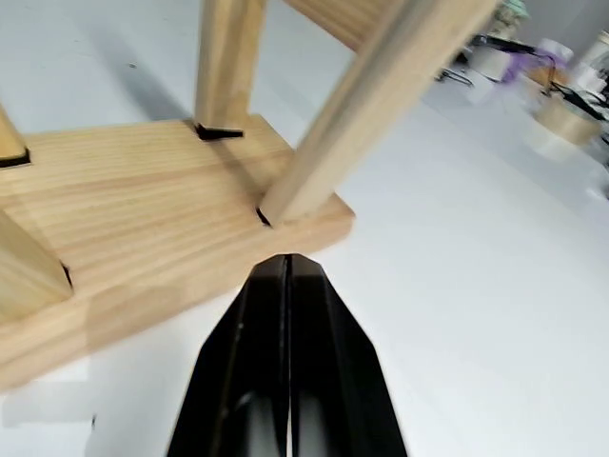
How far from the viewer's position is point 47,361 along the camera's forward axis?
12.3 cm

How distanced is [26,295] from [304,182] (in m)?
0.124

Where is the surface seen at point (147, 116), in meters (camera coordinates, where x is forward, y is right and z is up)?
(0.259, -0.134, 0.116)

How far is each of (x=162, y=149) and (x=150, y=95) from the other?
0.421 feet

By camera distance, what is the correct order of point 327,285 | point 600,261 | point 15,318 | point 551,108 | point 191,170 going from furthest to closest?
1. point 551,108
2. point 600,261
3. point 191,170
4. point 15,318
5. point 327,285

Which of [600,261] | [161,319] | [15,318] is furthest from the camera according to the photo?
[600,261]

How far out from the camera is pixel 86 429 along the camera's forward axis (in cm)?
11.7

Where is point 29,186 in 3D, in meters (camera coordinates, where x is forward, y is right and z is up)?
(0.150, -0.139, 0.031)

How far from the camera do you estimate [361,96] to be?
0.380ft

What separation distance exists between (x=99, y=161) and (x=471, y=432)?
10.44 inches

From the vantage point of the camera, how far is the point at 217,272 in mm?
158

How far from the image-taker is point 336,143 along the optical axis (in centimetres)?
13.1

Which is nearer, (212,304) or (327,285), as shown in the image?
(327,285)

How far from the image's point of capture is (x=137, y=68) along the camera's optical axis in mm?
308

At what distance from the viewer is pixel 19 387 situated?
0.119 metres

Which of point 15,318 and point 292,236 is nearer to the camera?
point 15,318

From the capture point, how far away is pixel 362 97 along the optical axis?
4.56 inches

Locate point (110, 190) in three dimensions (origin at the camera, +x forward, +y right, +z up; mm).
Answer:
(162, -103, 31)

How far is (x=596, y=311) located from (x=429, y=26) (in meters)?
0.318

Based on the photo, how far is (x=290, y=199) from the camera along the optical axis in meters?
0.161

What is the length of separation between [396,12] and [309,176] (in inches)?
2.80

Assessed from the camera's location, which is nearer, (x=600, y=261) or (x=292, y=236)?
(x=292, y=236)
